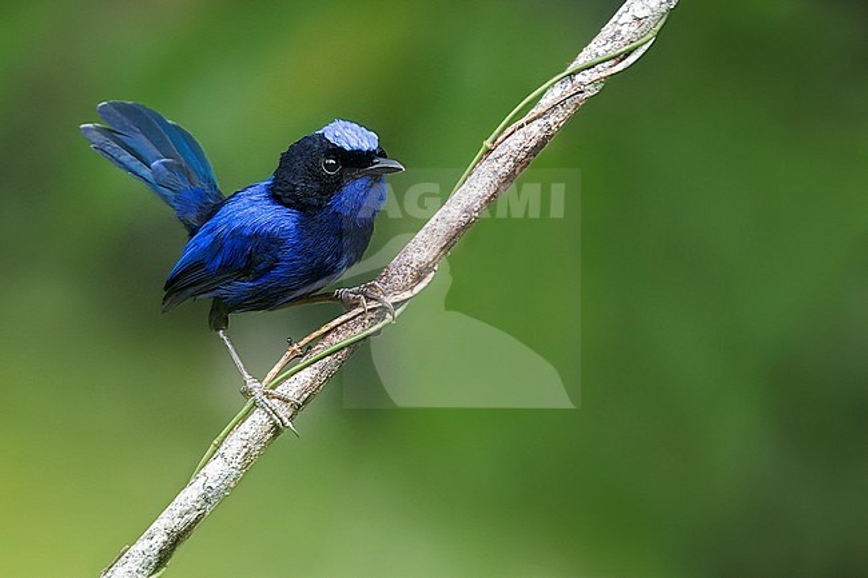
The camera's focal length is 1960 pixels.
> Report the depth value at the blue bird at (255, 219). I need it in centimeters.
about 46.8 cm
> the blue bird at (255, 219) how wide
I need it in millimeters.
about 58 mm
